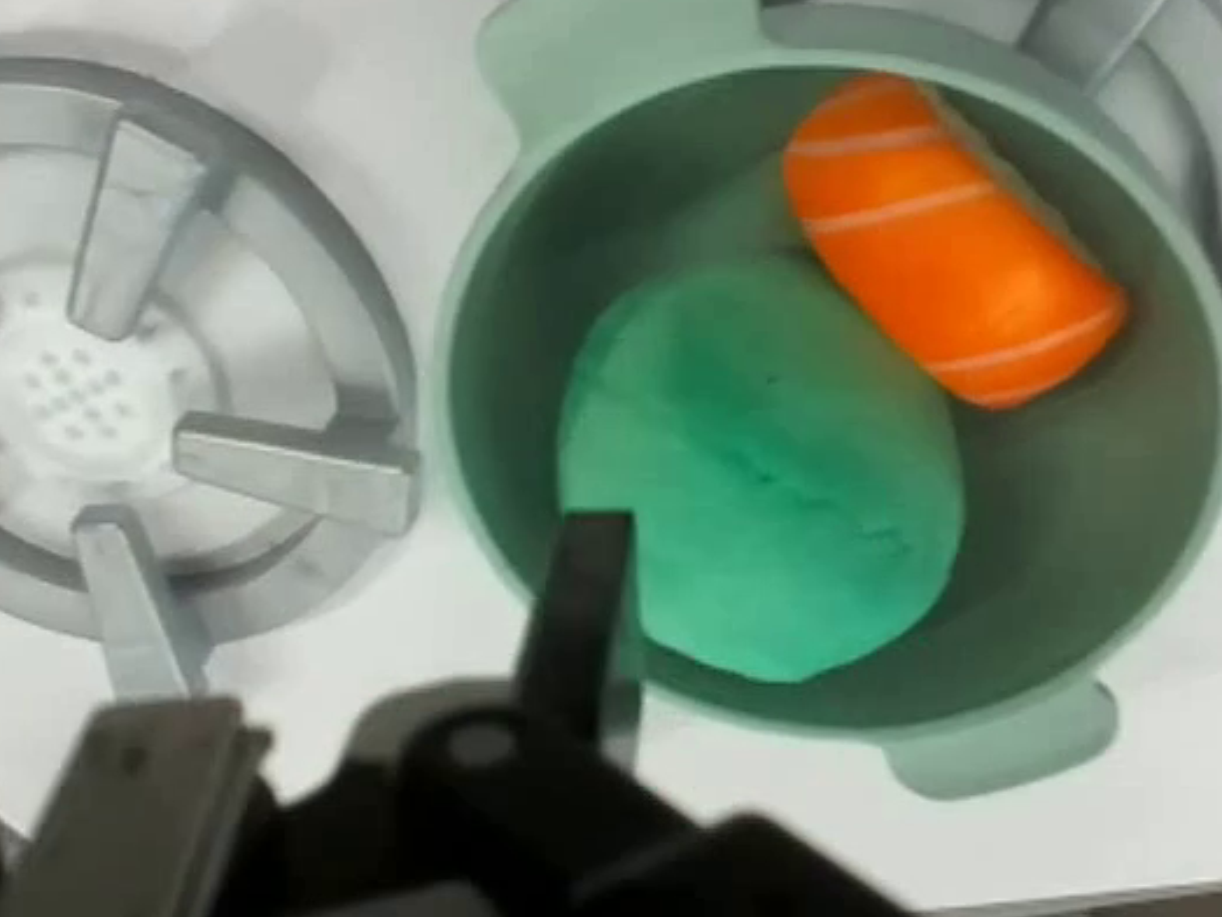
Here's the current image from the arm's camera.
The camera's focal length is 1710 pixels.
The orange white-striped chunk at (959, 255) — how wide is it in reality in cm?
Answer:
2.9 cm
How long is the orange white-striped chunk at (959, 255) in reality in cm?
Answer:
5.6 cm
The orange white-striped chunk at (959, 255) and the mint-green bowl at (1062, 533): distance in cm?
Answer:
5.9 cm
